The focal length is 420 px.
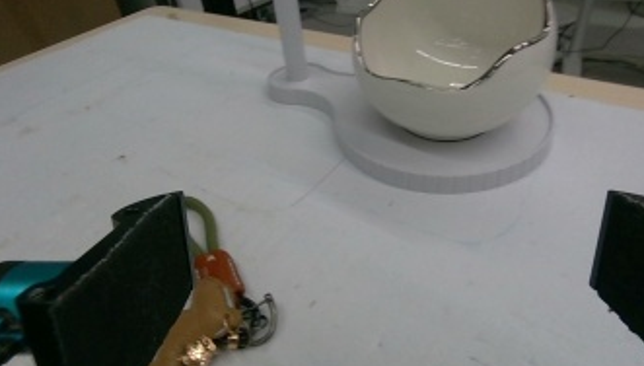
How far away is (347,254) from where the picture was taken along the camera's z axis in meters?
0.250

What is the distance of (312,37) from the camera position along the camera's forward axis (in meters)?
0.557

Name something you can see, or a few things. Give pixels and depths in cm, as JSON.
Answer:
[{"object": "white egg-shaped bowl", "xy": [454, 49], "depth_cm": 33.0}]

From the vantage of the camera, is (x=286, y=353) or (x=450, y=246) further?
(x=450, y=246)

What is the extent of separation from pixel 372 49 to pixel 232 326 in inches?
8.22

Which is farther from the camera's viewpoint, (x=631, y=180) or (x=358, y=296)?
(x=631, y=180)

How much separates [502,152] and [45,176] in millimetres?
351

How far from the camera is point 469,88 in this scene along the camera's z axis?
241 mm

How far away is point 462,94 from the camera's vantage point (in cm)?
24.4

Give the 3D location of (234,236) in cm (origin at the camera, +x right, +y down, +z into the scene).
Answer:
(-5.5, 3.4, 27.2)

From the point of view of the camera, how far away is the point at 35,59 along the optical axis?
0.550m

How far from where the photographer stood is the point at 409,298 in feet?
0.729

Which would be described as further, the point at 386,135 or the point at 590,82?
the point at 590,82

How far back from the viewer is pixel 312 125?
0.363 metres

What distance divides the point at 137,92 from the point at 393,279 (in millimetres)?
347

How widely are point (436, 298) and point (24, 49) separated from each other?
1994 mm

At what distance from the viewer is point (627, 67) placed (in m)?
1.653

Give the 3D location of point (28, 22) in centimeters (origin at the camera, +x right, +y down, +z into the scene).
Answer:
(-112.0, -61.3, 168.3)
